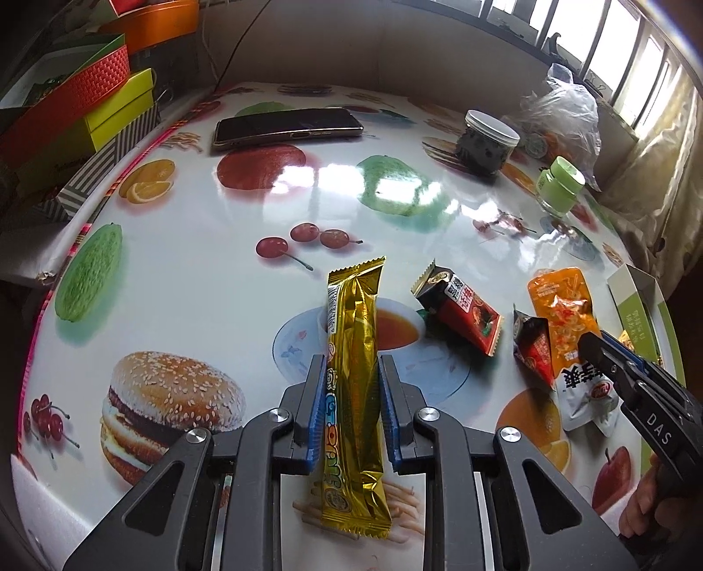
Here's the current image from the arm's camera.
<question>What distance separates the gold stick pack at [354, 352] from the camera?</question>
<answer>0.112 m.</answer>
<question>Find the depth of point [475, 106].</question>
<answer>0.404 m.</answer>
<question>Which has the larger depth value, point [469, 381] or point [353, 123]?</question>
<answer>Point [353, 123].</answer>
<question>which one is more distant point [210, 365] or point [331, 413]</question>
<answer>Point [210, 365].</answer>
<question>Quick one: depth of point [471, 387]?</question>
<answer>0.137 m.</answer>
